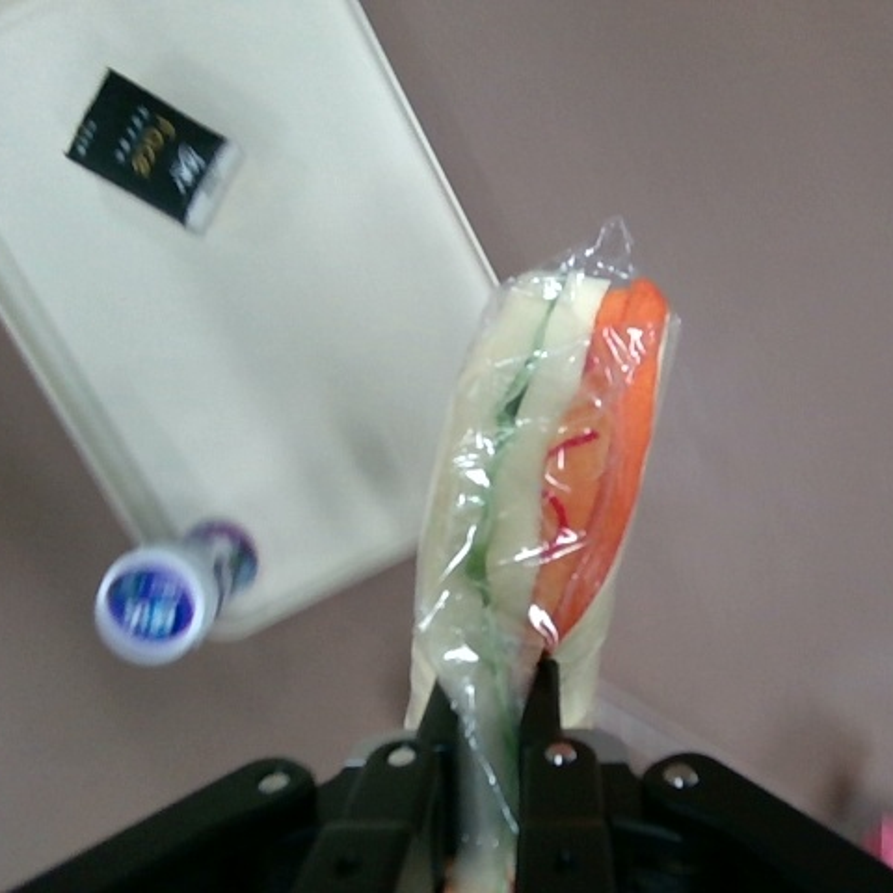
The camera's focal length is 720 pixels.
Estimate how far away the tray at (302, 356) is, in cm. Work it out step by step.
Real size ~ 27.5 cm
Edge pixels: (21, 352), (450, 186)
Apparent size = sqrt((450 - 21)**2 + (352 - 186)**2) = 460 px
Distance from the camera = focal length * real size / apparent size = 720 * 27.5 / 460 = 43.0 cm
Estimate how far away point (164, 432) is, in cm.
43.3
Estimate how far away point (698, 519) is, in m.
0.457
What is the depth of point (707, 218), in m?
0.434
